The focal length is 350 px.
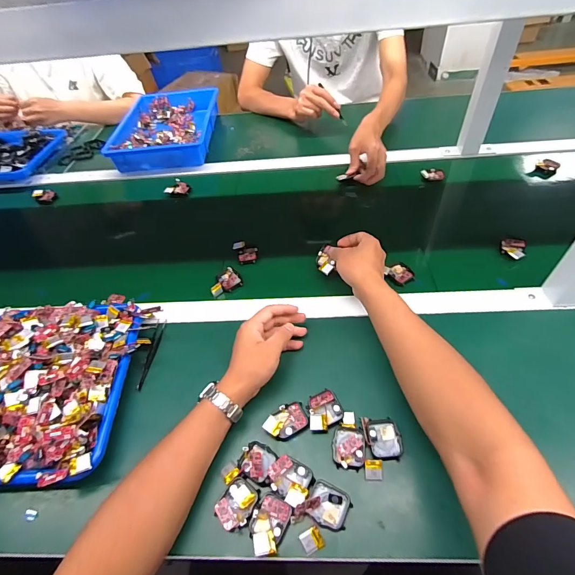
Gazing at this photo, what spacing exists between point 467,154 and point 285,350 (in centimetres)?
62.4

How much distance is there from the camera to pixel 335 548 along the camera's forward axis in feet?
1.18

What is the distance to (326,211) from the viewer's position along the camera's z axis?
136.9 centimetres

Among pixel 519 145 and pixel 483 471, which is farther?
pixel 519 145

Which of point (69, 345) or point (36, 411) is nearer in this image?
point (36, 411)

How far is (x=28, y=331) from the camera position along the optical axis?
0.49 meters

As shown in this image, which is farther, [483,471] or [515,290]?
[515,290]

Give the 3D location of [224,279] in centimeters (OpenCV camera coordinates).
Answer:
(-10.6, -1.3, 58.8)

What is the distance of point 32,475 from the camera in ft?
1.31

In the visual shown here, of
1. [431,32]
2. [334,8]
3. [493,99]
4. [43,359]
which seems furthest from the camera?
[431,32]

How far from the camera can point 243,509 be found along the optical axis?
37.9 cm

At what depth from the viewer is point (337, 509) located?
14.95 inches

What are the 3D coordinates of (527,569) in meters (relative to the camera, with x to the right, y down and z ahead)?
(0.163, 0.192, 0.236)

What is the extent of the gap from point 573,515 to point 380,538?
184mm

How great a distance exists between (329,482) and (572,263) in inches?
16.95

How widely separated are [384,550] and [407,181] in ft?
2.19

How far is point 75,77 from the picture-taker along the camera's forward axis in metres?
1.01

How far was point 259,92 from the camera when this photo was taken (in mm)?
993

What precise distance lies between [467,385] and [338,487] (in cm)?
18.5

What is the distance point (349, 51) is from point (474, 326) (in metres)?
0.87

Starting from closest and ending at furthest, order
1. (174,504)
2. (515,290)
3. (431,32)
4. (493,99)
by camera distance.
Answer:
(174,504) < (515,290) < (493,99) < (431,32)

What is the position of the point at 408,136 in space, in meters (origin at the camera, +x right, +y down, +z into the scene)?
(0.704, -0.877, 1.996)

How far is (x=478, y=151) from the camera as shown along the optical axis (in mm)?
768
